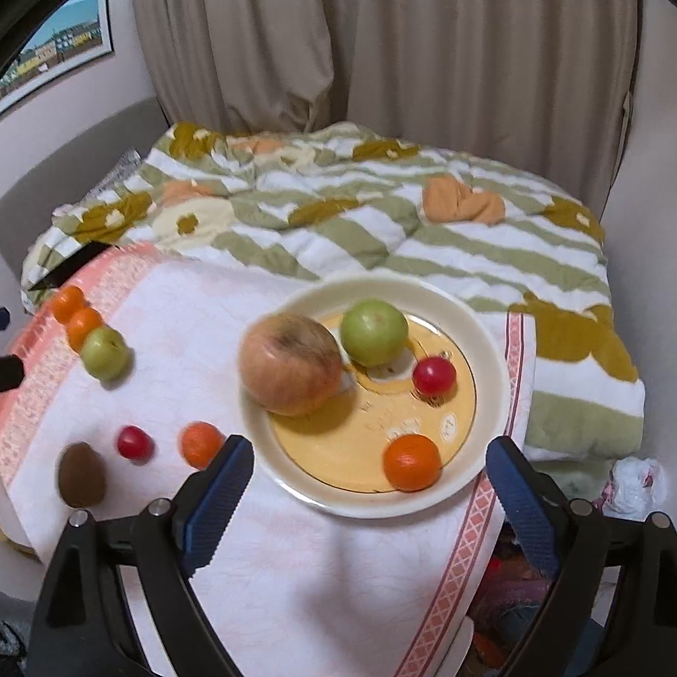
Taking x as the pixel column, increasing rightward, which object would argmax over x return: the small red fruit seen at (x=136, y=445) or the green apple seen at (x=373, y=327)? the green apple
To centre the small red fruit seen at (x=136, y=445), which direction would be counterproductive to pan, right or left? right
